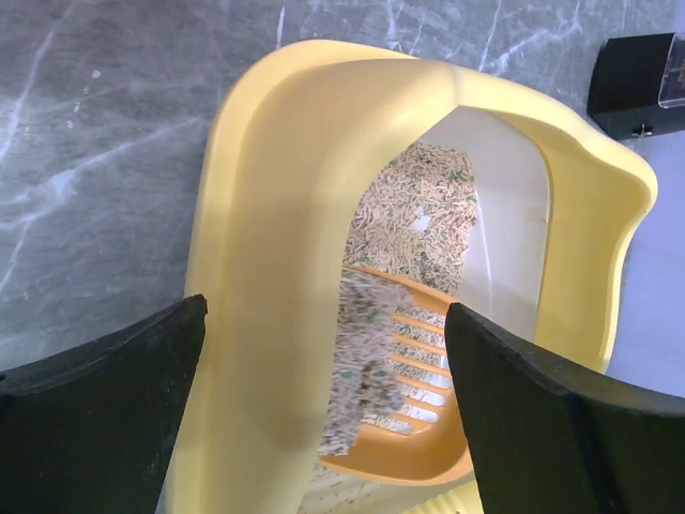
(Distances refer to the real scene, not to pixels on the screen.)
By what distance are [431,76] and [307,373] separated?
112 mm

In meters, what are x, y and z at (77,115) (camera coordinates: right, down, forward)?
(-0.136, -0.075, 0.214)

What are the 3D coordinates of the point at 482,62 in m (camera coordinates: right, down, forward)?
(0.129, -0.180, 0.381)

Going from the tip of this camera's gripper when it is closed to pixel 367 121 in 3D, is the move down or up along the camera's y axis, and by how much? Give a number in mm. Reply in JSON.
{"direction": "up", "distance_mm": 64}

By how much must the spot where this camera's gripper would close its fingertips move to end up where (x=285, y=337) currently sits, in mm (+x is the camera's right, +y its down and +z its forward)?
(-15, 12, 8)

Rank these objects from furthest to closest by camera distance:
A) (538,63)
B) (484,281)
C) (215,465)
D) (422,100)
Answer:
1. (538,63)
2. (484,281)
3. (215,465)
4. (422,100)

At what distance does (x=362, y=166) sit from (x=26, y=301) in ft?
0.625

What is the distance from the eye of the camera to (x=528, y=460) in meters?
0.082

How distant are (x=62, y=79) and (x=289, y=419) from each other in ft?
0.656

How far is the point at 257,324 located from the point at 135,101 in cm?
14.9

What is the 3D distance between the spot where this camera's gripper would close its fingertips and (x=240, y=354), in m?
0.054

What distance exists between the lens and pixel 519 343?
10.4 cm

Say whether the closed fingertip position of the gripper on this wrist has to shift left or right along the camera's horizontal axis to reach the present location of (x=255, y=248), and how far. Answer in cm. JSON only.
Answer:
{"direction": "left", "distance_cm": 3.0}

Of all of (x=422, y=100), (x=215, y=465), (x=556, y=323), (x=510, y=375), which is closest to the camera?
(x=510, y=375)

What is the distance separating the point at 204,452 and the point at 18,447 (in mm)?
140

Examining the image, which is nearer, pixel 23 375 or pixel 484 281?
pixel 23 375

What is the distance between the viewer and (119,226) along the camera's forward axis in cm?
23.2

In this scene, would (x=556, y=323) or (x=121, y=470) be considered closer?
(x=121, y=470)

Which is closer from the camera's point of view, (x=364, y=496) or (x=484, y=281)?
(x=364, y=496)

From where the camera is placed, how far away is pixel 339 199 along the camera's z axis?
143 millimetres

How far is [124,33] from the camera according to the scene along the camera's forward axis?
0.221 m

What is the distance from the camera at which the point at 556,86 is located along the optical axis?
0.451 m

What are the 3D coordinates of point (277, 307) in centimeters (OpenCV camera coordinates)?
(-2.4, 1.8, 16.1)

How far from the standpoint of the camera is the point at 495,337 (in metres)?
0.106

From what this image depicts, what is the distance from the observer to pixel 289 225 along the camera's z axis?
0.516ft

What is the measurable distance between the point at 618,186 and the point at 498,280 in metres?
0.129

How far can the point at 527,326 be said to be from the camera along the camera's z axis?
1.144ft
